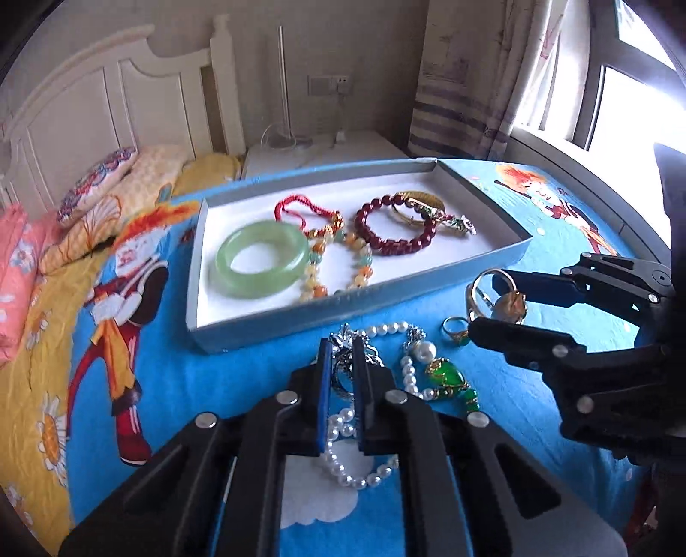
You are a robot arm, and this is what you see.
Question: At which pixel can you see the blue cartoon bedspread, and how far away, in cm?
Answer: (172, 386), 14.2 centimeters

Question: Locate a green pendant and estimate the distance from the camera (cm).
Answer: (448, 377), 14.2 centimeters

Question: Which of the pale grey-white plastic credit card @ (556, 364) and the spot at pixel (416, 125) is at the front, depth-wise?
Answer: I can't see the pale grey-white plastic credit card here.

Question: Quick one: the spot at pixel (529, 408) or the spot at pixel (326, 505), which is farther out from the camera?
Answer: The spot at pixel (529, 408).

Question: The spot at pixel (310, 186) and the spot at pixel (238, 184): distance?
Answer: 11.7 centimeters.

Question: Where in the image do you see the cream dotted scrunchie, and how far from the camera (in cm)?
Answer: This photo doesn't show any cream dotted scrunchie.

